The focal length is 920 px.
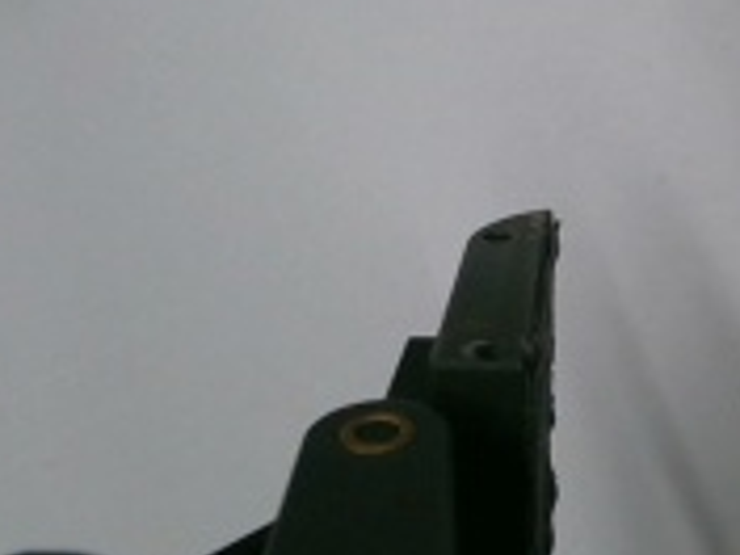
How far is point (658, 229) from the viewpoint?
5.79 inches

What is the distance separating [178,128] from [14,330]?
1.80 inches

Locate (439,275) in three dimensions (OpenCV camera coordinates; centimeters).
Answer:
(1.2, 0.0, 15.7)

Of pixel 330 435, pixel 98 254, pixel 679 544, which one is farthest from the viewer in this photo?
pixel 98 254

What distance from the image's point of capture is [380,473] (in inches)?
2.64

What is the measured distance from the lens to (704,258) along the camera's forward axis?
0.143 m

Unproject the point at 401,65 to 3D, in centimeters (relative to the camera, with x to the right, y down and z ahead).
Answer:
(0.6, -3.9, 17.0)

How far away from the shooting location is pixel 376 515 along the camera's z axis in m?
0.063

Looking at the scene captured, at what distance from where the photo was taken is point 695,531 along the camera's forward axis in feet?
0.439

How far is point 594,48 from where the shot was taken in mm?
159

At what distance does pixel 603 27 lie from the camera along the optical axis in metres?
0.160

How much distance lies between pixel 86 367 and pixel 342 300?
4.7 centimetres

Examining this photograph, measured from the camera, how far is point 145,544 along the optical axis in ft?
0.529

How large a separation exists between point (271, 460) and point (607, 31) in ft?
0.309

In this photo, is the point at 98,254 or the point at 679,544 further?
the point at 98,254

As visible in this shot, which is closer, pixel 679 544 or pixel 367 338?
pixel 679 544

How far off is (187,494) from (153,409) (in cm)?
1.6

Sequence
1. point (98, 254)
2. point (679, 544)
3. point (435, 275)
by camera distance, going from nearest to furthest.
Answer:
1. point (679, 544)
2. point (435, 275)
3. point (98, 254)

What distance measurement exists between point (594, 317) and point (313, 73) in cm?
7.1

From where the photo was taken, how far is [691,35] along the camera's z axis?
0.154m

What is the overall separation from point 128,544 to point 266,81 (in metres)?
0.084

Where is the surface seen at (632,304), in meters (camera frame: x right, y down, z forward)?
(0.043, 0.005, 0.145)

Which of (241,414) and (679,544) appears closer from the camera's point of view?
(679,544)
